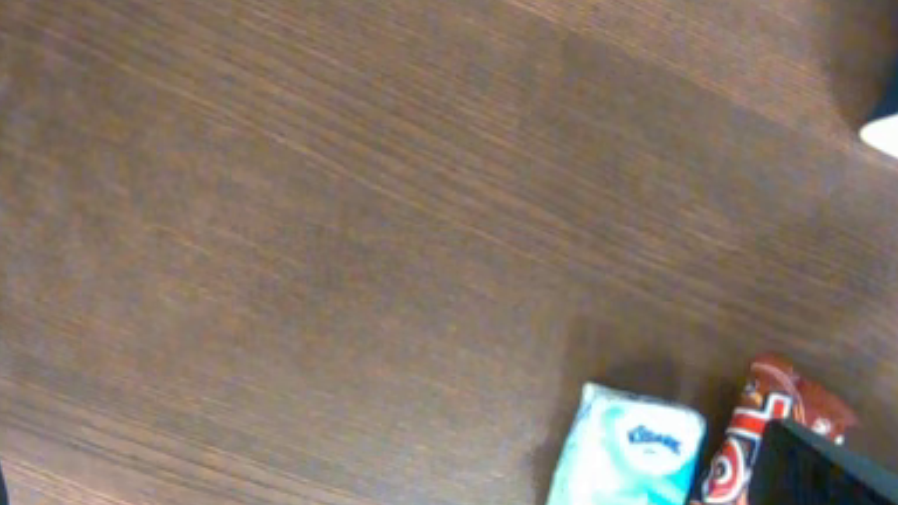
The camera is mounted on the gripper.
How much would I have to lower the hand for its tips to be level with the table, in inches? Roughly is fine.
The tips are 10 inches up.
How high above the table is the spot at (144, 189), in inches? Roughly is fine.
Its height is 0 inches.
